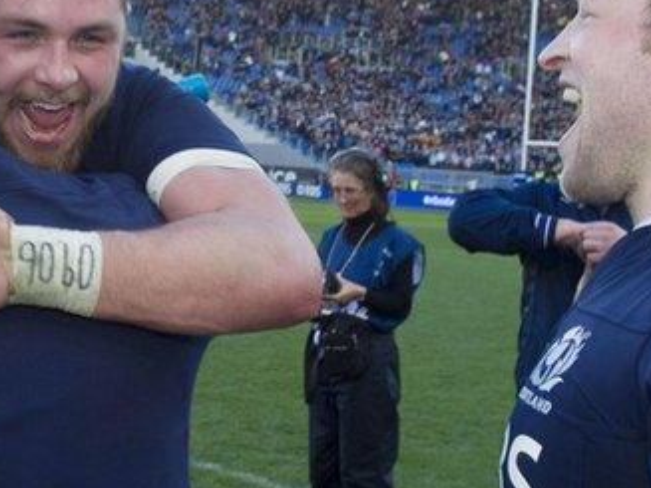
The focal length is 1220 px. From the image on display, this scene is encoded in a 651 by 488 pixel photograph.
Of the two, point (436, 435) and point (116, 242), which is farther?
point (436, 435)

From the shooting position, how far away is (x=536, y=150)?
36.8 meters

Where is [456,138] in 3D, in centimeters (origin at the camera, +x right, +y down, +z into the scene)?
(454, -365, 4195)

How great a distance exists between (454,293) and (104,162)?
15424mm

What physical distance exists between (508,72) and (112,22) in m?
44.4

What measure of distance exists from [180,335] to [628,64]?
2.86ft

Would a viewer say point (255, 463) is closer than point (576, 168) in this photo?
No

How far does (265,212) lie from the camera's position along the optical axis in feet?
7.24

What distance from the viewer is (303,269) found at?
2139 mm

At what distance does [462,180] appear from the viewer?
1372 inches

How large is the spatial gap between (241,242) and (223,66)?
146 feet

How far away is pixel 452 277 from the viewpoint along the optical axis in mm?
19589

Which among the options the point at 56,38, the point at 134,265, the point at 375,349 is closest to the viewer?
the point at 134,265

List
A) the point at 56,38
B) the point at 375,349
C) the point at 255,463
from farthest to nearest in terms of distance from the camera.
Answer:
the point at 255,463 > the point at 375,349 > the point at 56,38

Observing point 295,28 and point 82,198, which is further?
point 295,28

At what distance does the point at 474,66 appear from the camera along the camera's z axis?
153ft

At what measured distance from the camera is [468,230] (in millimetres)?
5739

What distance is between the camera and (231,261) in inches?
80.8

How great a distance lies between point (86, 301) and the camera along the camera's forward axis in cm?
192

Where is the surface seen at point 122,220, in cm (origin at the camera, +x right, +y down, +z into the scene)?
(-35, -4, 210)

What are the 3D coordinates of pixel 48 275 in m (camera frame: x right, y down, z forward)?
(-0.43, 0.05, 1.89)

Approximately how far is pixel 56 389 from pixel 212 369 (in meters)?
9.93

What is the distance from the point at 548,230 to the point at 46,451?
3.61m
